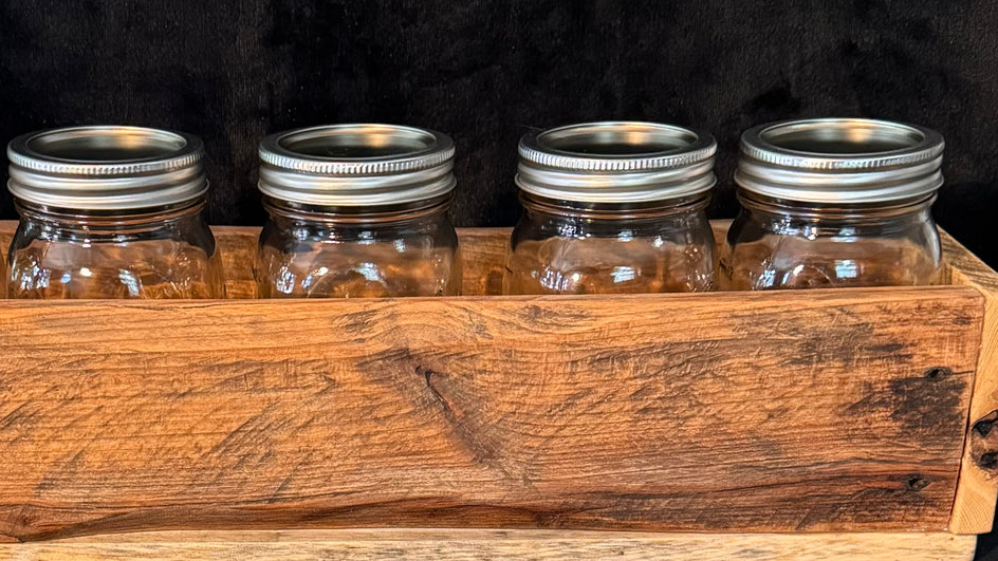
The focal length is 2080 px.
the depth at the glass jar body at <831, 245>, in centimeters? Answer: 76.5cm.
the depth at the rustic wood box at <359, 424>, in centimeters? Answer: 73.8cm.
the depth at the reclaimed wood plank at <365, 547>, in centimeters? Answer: 76.0cm.
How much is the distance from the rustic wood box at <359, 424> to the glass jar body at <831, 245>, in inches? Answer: 7.3in.
